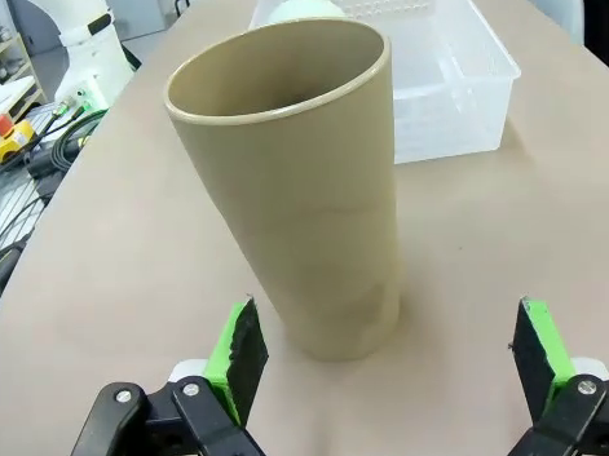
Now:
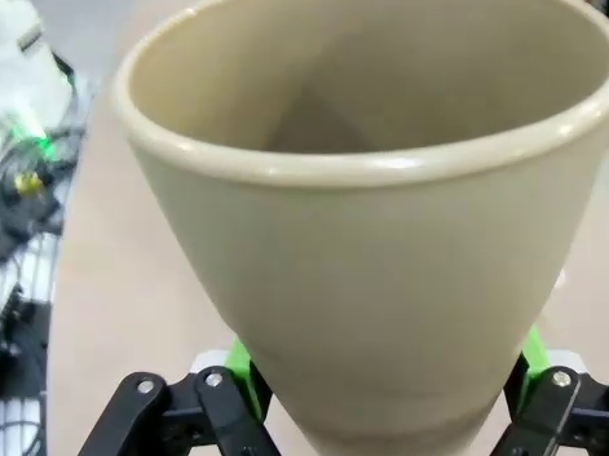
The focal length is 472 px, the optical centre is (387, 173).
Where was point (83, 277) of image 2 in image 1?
[96, 159]
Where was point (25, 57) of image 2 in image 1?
[94, 40]
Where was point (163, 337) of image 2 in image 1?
[143, 192]
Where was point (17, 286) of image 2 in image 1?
hidden
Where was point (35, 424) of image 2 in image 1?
hidden
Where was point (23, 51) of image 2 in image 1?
[93, 35]
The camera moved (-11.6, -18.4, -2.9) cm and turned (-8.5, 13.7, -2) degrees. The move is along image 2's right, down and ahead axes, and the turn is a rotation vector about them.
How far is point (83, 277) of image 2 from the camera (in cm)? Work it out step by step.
In image 1: (96, 159)
Lens distortion: too large to triangulate
Depth ~ 37.5 cm
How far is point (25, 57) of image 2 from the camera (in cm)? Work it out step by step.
In image 1: (94, 40)
Lens distortion: too large to triangulate
Depth ~ 56.6 cm
